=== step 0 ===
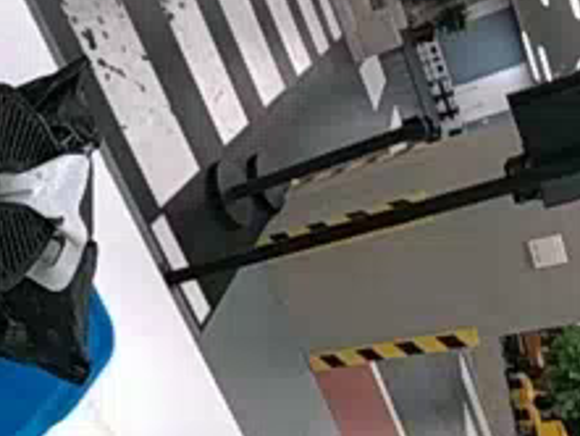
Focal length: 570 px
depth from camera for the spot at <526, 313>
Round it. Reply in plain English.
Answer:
It's roughly 250 centimeters from the lens.
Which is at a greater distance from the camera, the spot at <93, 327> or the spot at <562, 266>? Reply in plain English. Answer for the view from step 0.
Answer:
I think the spot at <562, 266>.
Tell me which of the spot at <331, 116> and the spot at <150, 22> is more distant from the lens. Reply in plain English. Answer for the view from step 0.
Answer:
The spot at <331, 116> is more distant.
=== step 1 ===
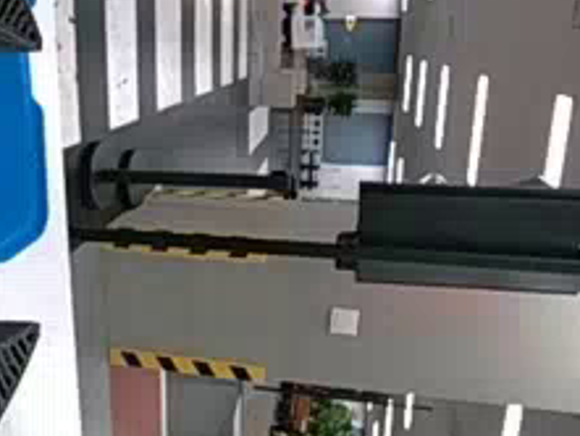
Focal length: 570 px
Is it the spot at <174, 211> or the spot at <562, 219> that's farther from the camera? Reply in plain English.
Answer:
The more distant is the spot at <174, 211>.
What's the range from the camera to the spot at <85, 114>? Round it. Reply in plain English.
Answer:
Roughly 242 centimeters from the viewpoint.
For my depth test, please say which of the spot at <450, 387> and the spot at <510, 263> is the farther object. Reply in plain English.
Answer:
Looks like the spot at <450, 387>.
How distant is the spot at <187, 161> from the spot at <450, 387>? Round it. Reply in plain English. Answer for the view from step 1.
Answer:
Estimated: 242 centimeters.
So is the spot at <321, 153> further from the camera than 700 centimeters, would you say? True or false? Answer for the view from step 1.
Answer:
true
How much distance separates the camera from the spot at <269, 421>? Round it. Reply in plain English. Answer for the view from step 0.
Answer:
Estimated at 236 centimeters.
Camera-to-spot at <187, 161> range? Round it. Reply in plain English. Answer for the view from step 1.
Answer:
Estimated at 421 centimeters.
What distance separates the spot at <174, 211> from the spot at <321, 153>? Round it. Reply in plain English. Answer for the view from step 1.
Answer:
It's about 952 centimeters.
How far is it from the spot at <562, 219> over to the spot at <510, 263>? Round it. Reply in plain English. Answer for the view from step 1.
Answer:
Looks like 22 centimeters.
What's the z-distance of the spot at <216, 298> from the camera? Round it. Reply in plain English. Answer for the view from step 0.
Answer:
Roughly 221 centimeters.
